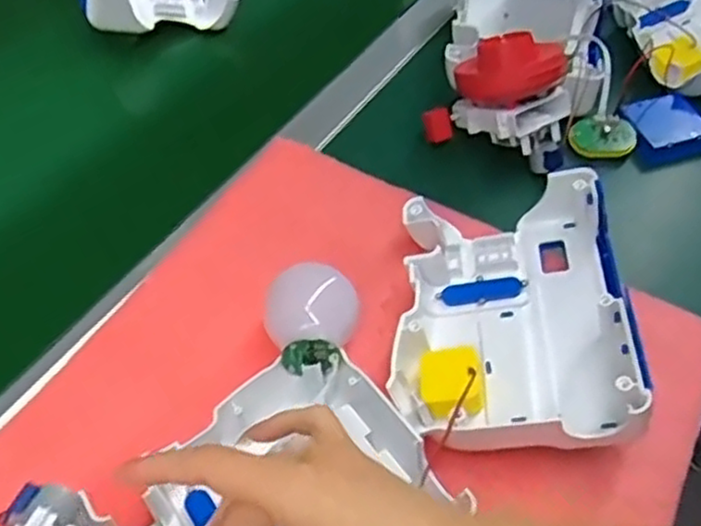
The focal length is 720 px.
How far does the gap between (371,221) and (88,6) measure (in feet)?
1.080

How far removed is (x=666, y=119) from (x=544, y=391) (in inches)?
11.81

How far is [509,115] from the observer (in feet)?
1.789

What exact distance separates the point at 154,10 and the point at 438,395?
0.462 meters

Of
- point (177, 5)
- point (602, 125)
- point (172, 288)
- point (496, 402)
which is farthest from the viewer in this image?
point (177, 5)

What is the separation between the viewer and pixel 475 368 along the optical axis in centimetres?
42.9

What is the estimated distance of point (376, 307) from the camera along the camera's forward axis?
19.45 inches

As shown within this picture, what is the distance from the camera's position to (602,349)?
1.400 ft

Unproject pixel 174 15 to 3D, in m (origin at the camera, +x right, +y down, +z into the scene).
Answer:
(-0.163, -0.230, 0.679)

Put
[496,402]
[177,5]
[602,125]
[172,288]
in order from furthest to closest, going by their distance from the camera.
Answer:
[177,5] > [602,125] > [172,288] > [496,402]

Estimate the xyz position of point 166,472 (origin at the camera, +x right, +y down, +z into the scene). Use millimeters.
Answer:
(-74, 84, 293)

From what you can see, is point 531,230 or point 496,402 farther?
point 531,230

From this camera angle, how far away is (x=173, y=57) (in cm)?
70.3

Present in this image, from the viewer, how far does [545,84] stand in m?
0.534

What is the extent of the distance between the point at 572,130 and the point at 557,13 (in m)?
0.112

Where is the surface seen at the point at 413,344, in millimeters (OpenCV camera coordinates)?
(39, 51, 446)

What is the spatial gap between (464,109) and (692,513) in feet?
2.893

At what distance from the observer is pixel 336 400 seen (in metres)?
0.425

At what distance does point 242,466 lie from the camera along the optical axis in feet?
0.943

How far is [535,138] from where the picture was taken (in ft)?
1.882

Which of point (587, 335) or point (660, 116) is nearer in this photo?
point (587, 335)

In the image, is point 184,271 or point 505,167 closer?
point 184,271

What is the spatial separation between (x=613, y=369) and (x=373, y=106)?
1.390ft
